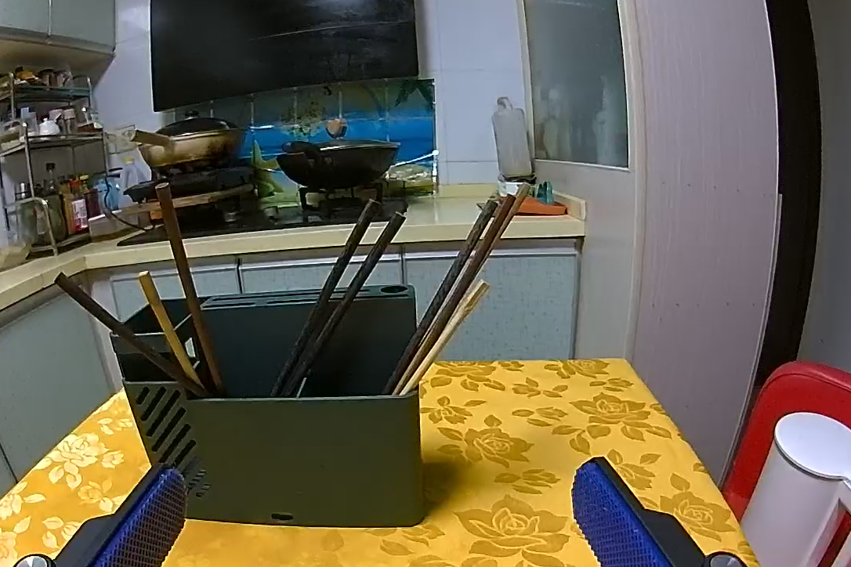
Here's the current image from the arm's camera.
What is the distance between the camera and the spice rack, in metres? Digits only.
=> 1.36
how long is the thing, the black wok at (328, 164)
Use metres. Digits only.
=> 0.29
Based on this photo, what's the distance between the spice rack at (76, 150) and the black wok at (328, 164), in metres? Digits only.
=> 1.01
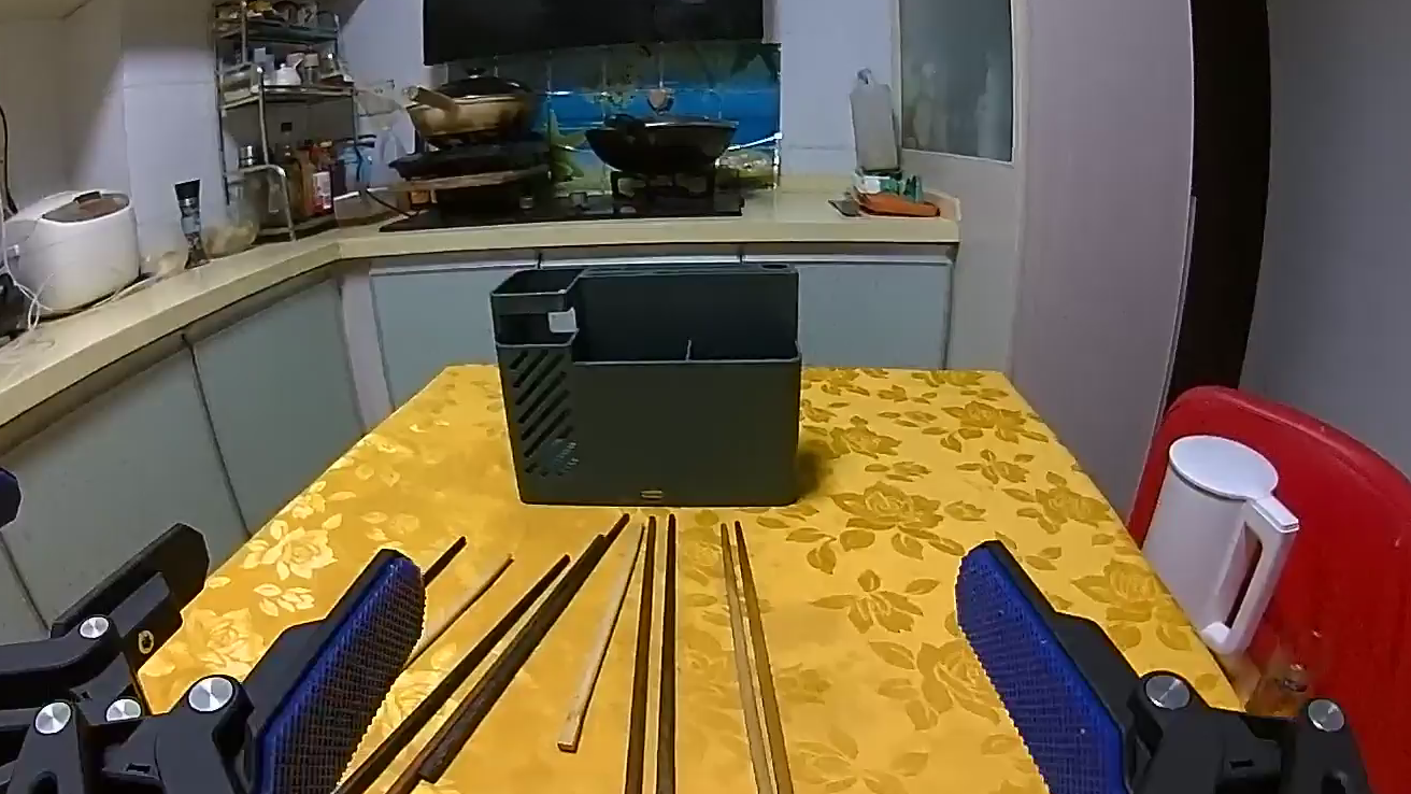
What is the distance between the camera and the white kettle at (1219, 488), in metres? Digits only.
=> 0.47
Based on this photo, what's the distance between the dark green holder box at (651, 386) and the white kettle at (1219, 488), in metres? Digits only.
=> 0.53
